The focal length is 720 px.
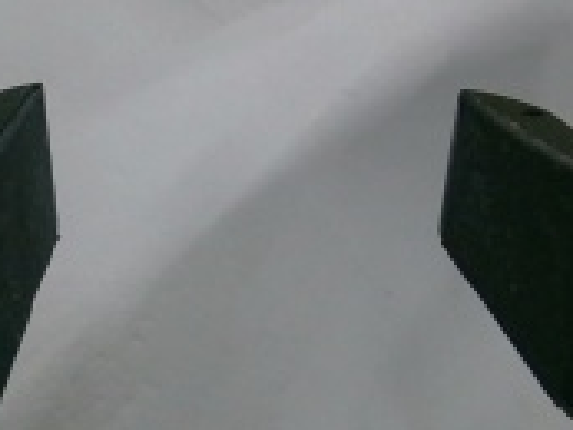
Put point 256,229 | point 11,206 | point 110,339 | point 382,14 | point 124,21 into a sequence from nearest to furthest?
point 11,206, point 110,339, point 256,229, point 124,21, point 382,14

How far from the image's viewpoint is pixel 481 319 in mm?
167

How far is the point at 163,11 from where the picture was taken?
0.623 feet

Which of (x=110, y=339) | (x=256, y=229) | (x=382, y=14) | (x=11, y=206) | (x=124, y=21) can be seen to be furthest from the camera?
(x=382, y=14)

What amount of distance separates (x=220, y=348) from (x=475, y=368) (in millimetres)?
55

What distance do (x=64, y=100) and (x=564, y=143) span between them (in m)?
0.115

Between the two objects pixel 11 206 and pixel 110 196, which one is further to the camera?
pixel 110 196

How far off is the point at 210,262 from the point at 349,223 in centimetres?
3.5

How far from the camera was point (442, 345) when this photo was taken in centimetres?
16.1

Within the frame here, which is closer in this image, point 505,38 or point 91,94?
point 91,94

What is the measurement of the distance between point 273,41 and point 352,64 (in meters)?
0.023

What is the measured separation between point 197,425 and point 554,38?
16.3 centimetres

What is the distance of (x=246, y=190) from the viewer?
0.167 metres

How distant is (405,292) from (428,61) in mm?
75

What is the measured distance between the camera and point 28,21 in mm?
176

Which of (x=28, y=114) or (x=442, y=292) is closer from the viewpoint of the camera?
(x=28, y=114)

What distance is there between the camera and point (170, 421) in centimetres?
13.6

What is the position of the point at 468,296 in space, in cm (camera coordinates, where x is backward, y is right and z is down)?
(-16.9, 4.0, 1.8)

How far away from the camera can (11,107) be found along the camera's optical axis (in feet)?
0.303

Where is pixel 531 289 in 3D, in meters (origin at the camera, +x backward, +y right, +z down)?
(-0.095, 0.030, 0.009)

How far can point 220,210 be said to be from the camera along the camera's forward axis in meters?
0.163

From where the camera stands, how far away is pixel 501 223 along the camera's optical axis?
10.1 cm

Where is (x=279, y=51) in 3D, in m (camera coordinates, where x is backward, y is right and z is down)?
(-0.193, -0.002, -0.044)
